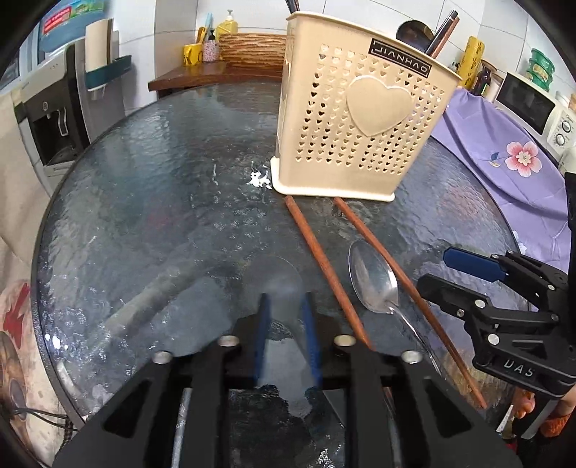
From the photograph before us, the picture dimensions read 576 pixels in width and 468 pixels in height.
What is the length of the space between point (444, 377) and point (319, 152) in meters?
0.209

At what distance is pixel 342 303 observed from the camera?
5.49 inches

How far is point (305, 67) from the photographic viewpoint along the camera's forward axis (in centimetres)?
10.6

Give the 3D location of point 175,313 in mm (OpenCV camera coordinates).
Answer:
(-71, 45, 122)

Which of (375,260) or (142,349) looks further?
(375,260)

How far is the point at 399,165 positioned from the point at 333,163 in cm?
6.7

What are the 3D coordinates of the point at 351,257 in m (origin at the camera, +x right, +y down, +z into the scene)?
(0.049, 0.012, 0.164)

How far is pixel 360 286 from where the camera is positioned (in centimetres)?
14.7

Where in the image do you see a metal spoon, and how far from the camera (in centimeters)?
(374,277), 15.1 centimeters

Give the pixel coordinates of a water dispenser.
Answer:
(50,108)

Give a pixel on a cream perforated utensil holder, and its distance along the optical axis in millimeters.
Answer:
(356, 119), 139 millimeters

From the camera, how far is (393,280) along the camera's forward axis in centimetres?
14.9

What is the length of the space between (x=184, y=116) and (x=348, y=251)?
12.92 inches

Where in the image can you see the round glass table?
(162, 202)

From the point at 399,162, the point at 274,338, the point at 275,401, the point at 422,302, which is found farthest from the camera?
the point at 399,162

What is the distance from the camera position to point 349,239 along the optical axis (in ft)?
0.589

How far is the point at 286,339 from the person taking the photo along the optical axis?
125 millimetres

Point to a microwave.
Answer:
(536, 108)

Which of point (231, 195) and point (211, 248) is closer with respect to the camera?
point (211, 248)

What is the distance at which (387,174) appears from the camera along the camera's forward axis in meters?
0.189

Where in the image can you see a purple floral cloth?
[504, 151]

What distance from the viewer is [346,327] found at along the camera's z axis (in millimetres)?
134

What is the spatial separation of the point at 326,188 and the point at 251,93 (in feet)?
1.153
